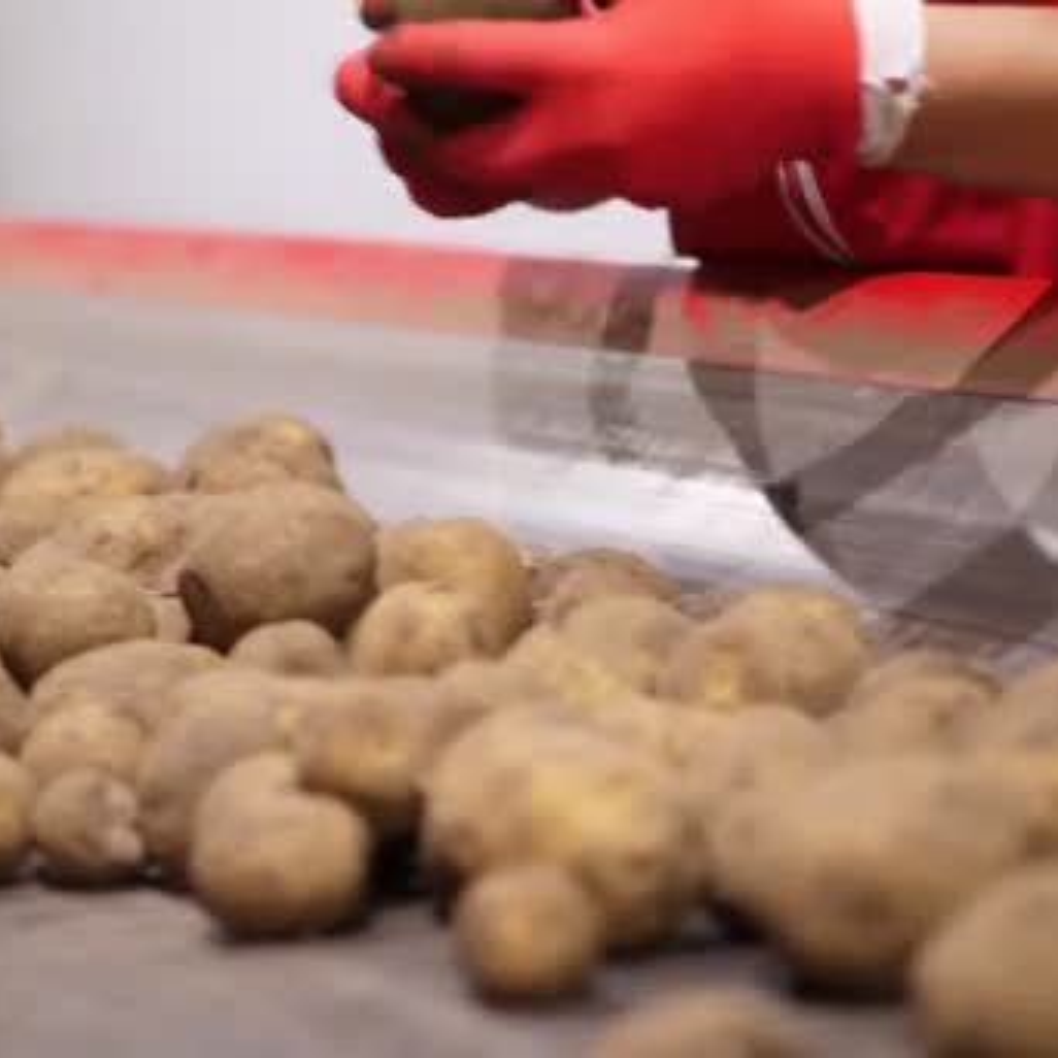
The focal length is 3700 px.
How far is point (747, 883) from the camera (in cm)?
95.3
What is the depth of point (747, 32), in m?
1.20
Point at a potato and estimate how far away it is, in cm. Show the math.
Position in the image: (867, 861)
Edge pixels: (725, 901), (1028, 815)
Span in the image = √((1028 − 725)² + (901 − 815)²) = 315 px
True span ≈ 7.9 cm
Distance = focal length × true span / span in the image = 3700 × 7.9 / 315 = 92.8 cm
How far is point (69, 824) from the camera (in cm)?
105.6
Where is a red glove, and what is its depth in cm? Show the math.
Position in the image: (409, 143)
Edge pixels: (341, 66), (471, 215)
Span in the image = √((471 − 341)² + (215 − 66)²) = 198 px
True span ≈ 7.2 cm
Distance = focal length × true span / span in the image = 3700 × 7.2 / 198 = 134.5 cm
